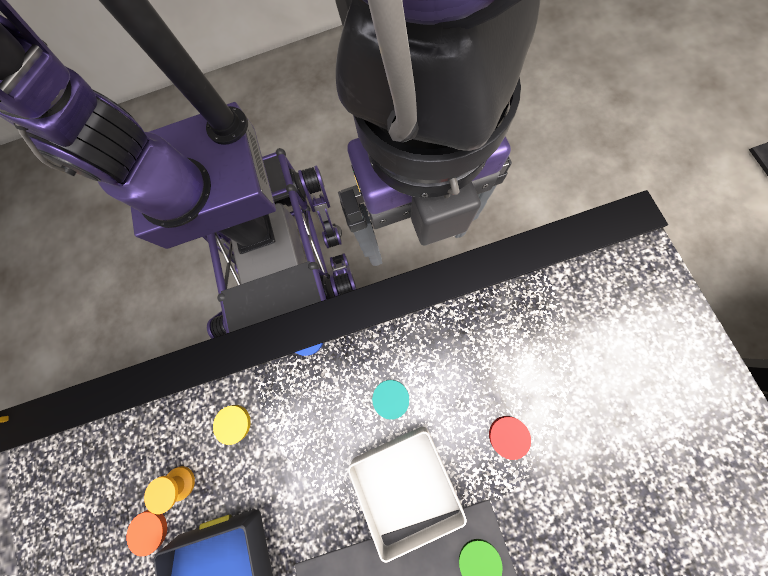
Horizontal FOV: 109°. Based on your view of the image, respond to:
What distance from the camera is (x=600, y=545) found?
44.3 cm

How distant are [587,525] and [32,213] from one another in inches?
112.42

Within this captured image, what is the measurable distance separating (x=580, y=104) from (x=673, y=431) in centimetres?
173.6

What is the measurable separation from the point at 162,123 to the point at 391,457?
2279 millimetres

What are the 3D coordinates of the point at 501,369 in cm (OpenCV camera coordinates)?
(21.7, 15.1, 50.6)

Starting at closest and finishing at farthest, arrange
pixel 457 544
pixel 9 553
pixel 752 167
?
pixel 457 544 → pixel 9 553 → pixel 752 167

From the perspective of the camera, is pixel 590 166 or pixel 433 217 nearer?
pixel 433 217

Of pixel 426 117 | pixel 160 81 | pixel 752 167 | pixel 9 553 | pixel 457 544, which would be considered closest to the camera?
pixel 426 117

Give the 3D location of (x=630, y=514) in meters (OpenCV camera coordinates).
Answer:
(0.402, 0.370, 0.448)

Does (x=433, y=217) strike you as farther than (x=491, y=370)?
No

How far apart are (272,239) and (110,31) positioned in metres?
1.715

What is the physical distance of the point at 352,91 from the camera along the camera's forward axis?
3.61 inches

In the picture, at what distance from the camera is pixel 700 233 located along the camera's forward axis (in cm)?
132.4

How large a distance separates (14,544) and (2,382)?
1.630 metres

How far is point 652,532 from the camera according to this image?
441mm

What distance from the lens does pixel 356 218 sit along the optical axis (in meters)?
0.179

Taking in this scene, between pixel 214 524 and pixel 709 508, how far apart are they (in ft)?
2.702

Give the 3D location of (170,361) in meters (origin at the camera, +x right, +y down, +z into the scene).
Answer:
(-0.425, 0.146, 0.546)

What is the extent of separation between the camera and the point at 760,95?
1.439 metres

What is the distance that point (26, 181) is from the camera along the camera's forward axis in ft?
5.585

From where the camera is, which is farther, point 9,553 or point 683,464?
point 9,553

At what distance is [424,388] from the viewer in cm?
51.0

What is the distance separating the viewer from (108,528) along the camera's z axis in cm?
50.5
